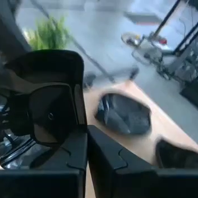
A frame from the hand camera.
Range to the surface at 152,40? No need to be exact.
3.4 m
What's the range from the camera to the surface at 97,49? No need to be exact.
2.7 m
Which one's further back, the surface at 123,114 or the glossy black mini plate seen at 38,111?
the surface at 123,114
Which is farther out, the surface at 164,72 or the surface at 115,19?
the surface at 115,19
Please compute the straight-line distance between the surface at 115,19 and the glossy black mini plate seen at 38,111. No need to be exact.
4.0 m
